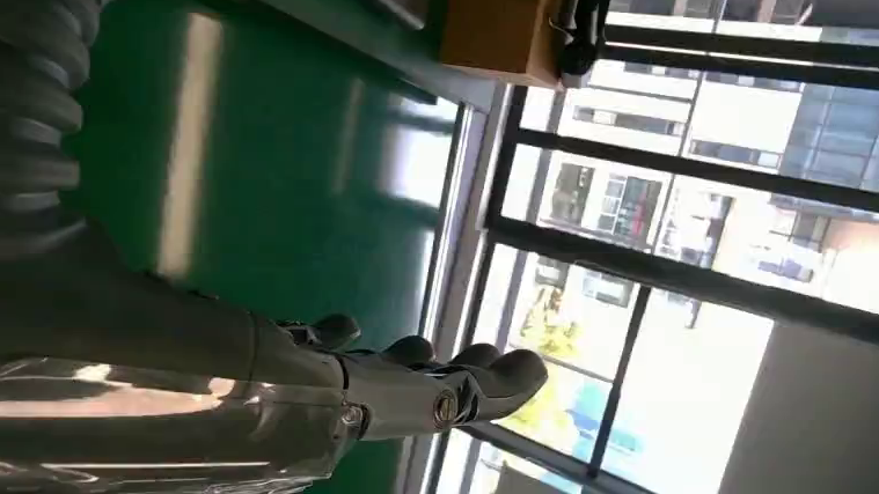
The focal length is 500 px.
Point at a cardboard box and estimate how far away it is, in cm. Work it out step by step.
Position in the image: (502, 42)
Edges: (450, 2), (556, 13)
Apparent span = √((556 − 450)² + (13 − 2)²) = 107 px
Real span ≈ 13.2 cm
Distance from the camera = focal length × real span / apparent span = 500 × 13.2 / 107 = 61.7 cm
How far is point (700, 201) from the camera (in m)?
2.672
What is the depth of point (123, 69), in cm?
33.5
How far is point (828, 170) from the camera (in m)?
2.430
